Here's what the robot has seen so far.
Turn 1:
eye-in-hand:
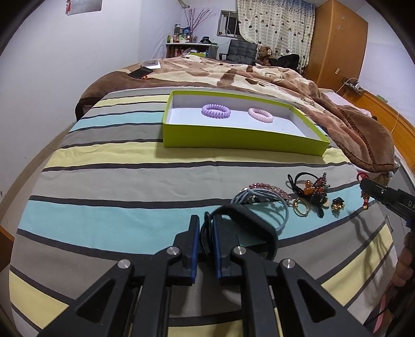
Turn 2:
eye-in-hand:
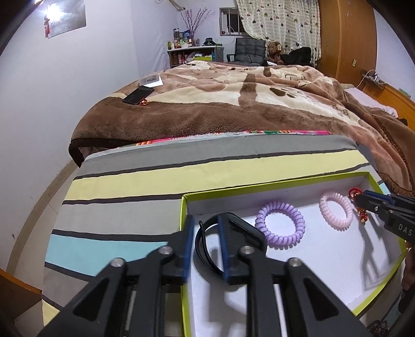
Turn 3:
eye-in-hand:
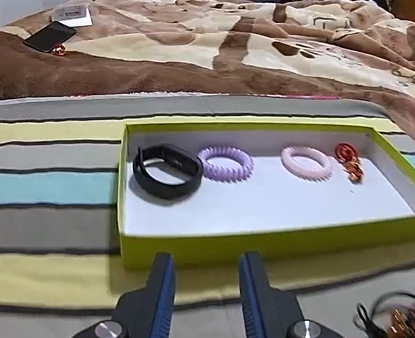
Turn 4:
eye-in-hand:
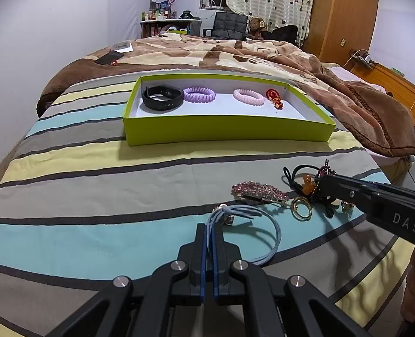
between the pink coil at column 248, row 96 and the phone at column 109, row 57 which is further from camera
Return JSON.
{"estimate": "phone"}
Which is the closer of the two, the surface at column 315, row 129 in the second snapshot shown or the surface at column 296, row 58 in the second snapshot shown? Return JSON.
{"estimate": "surface at column 315, row 129 in the second snapshot shown"}
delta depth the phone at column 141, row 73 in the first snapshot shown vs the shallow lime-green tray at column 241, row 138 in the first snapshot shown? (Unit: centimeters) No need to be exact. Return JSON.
{"estimate_cm": 48}
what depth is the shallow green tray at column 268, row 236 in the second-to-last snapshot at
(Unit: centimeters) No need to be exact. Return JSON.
{"estimate_cm": 23}
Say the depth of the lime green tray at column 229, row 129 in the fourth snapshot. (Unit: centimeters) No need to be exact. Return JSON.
{"estimate_cm": 19}
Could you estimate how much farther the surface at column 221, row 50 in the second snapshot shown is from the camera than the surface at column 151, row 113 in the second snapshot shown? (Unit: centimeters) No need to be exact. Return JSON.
{"estimate_cm": 131}
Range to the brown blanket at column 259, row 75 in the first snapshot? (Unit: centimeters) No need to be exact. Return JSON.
{"estimate_cm": 94}
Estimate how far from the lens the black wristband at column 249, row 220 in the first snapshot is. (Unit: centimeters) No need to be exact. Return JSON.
{"estimate_cm": 12}
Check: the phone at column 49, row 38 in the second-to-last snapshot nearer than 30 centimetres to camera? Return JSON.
{"estimate": false}
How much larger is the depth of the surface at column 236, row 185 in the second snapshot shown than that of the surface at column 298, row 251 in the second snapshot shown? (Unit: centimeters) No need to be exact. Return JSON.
{"estimate_cm": 6}
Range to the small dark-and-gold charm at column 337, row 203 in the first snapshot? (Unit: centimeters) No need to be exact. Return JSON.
{"estimate_cm": 15}
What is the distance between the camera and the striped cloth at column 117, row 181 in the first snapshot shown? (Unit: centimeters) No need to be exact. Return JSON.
{"estimate_cm": 15}
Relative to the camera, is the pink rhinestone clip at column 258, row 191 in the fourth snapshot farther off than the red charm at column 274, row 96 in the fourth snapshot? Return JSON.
{"estimate": false}
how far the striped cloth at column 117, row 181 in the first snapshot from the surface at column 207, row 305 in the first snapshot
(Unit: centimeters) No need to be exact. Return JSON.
{"estimate_cm": 15}
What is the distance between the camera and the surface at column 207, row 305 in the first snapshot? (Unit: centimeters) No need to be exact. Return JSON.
{"estimate_cm": 9}
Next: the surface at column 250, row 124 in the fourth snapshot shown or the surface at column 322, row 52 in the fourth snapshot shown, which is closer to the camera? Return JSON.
{"estimate": "surface at column 250, row 124 in the fourth snapshot shown"}
